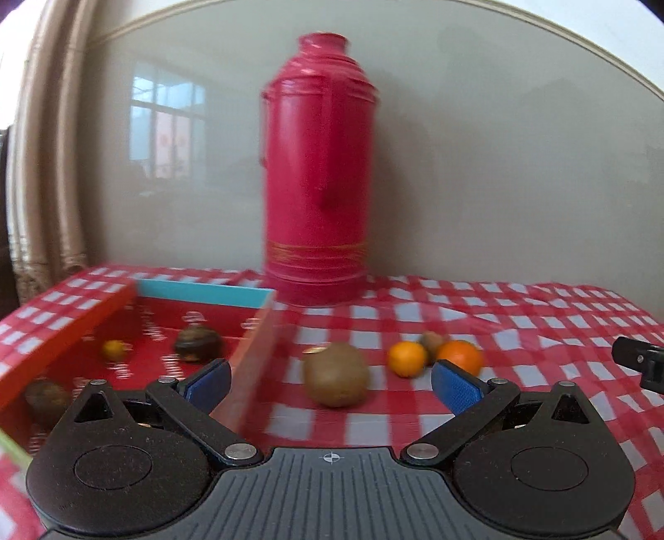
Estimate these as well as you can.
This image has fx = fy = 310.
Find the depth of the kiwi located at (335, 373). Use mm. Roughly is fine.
~215 millimeters
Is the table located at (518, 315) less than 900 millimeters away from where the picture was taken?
yes
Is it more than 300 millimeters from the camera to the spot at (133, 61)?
yes
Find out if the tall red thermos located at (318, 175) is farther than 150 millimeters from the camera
yes
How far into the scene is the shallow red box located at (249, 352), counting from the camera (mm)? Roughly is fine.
~208 millimeters
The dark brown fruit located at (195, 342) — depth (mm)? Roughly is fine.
~252 millimeters
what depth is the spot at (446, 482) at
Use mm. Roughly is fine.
~50 millimeters
